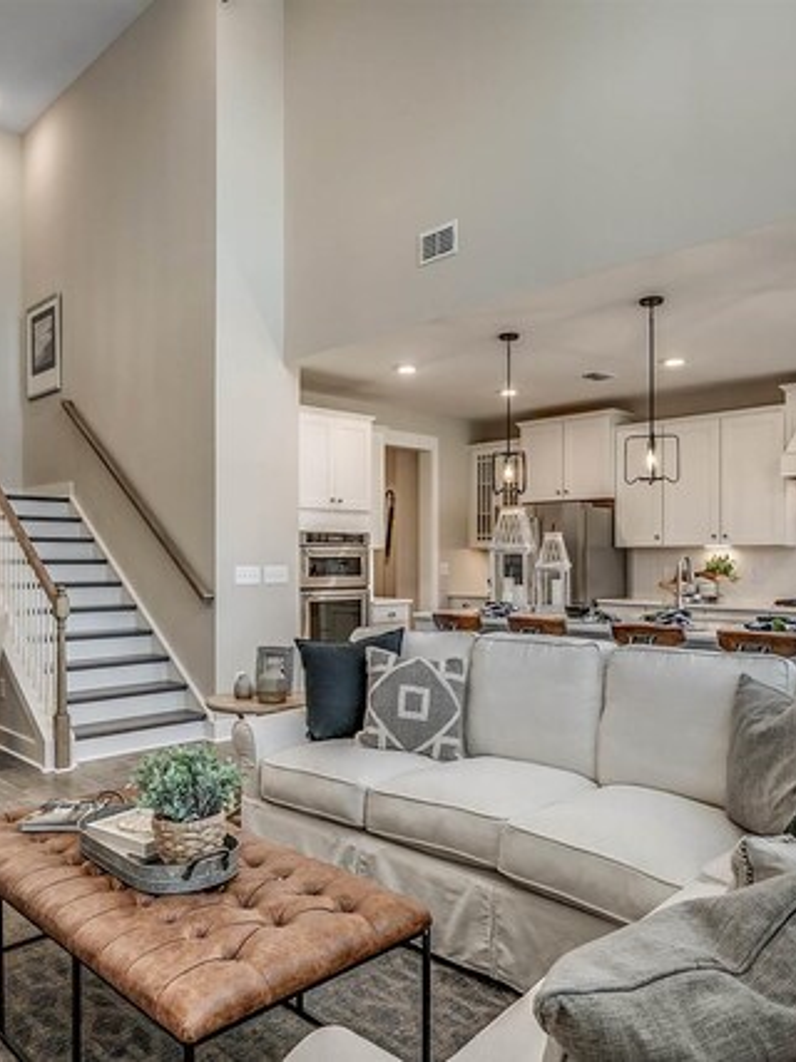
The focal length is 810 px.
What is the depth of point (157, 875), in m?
2.002
